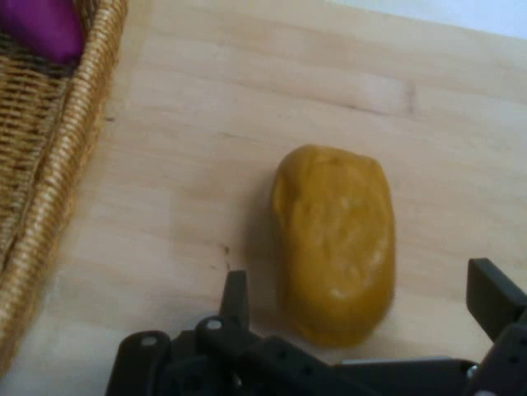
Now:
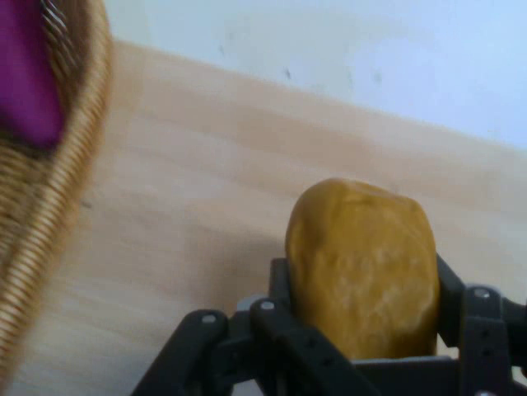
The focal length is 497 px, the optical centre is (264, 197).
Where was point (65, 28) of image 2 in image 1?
out of view
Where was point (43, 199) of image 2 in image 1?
[69, 94]
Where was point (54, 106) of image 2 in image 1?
[72, 21]
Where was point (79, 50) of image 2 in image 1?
out of view
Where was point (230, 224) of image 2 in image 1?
[247, 133]
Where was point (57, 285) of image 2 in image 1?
[86, 193]
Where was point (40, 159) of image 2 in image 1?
[62, 78]
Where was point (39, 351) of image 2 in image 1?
[73, 253]
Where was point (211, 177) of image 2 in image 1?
[227, 90]
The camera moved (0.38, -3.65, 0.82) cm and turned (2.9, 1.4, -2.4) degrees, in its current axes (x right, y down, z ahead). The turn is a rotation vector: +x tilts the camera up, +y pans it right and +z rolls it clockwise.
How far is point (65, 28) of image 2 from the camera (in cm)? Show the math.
In image 1: out of view, so can't triangulate
Depth: about 27.8 cm
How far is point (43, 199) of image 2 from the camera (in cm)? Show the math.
In image 1: (69, 94)
Lens distortion: small
With the camera's turn undone = (69, 94) rotated by (-2.9, -1.4, 2.4) degrees = (61, 111)
Disparity in y = 111 - 199 = -88 px
Pixels from centre = 111 - 197 = -86 px
Depth = (focal length * move down - pixels from centre * move ahead) / disparity = (497 * (-3.65) - (-86) * 0.82) / (-88) = (-1814.05 - (-70.52)) / (-88) = -1743.53 / (-88) = 19.8 cm
